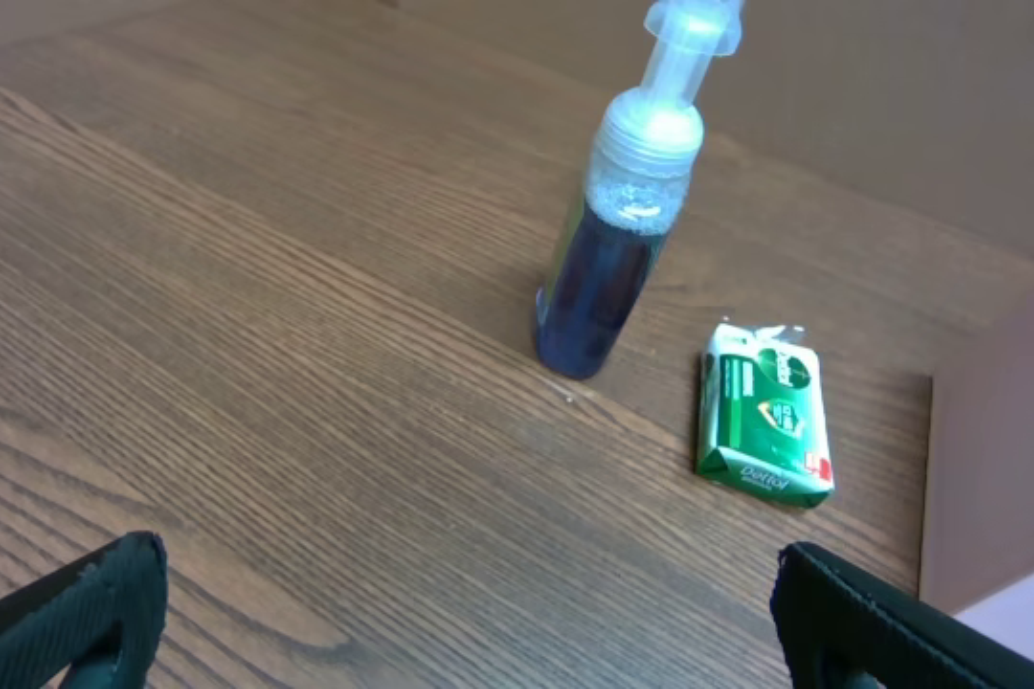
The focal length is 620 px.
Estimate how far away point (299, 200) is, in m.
0.383
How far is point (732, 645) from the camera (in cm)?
23.3
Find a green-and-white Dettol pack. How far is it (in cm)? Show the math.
Position in the image: (763, 452)
Opposite edges: (701, 412), (823, 418)
Apparent size = √((823 - 701)² + (418 - 412)²) = 122 px
Physical size ≈ 5.7 cm
Distance = focal length × physical size / apparent size = 620 × 5.7 / 122 = 29.0 cm
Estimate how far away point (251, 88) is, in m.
0.475
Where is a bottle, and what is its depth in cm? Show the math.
Position in the image: (651, 133)
Opposite edges: (589, 164), (682, 199)
Apparent size = √((682 - 589)² + (199 - 164)²) = 99 px
Physical size ≈ 4.1 cm
Distance = focal length × physical size / apparent size = 620 × 4.1 / 99 = 25.7 cm
